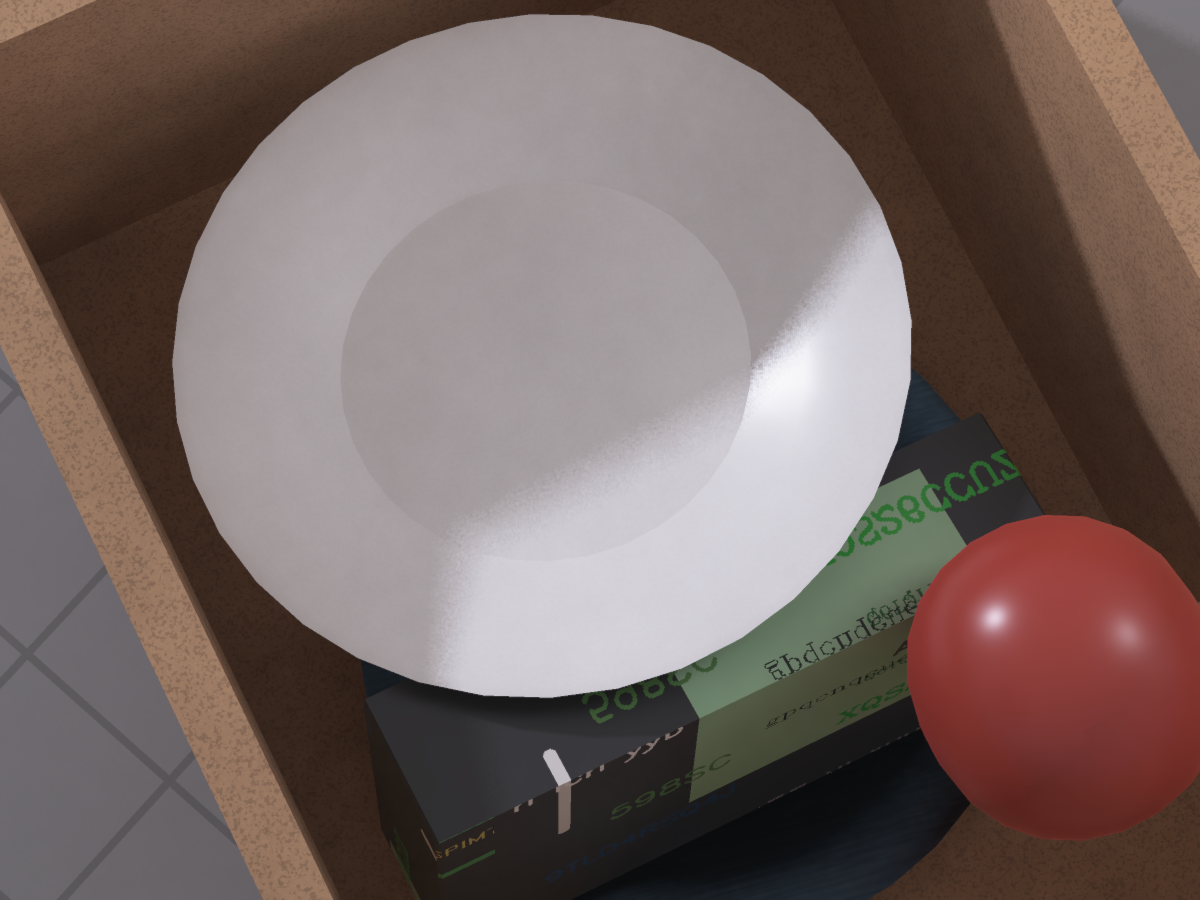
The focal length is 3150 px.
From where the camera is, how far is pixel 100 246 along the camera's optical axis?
87.0cm

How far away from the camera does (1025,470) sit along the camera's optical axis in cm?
86.7

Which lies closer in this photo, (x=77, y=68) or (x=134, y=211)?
(x=77, y=68)

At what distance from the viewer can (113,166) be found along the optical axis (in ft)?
2.69

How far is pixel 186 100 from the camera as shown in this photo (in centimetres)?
80.0

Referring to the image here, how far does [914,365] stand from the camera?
2.861 feet

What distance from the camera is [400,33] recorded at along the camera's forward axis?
2.721 ft

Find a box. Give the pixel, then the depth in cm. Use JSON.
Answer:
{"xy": [690, 726], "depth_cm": 73.4}

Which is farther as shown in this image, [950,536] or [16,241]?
[950,536]

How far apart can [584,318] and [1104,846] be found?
0.686ft

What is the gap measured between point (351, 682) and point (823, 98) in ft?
0.69

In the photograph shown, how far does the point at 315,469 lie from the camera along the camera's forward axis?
0.76 metres

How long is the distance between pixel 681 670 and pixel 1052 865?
0.525 feet

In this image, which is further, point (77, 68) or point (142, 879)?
point (142, 879)

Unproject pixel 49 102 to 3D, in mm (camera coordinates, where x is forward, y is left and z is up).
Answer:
(755, 132, 83)

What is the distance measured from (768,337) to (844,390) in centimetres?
2.7

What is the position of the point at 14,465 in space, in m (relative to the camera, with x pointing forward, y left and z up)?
(0.860, 0.160, -0.004)

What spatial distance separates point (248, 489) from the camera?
753 millimetres
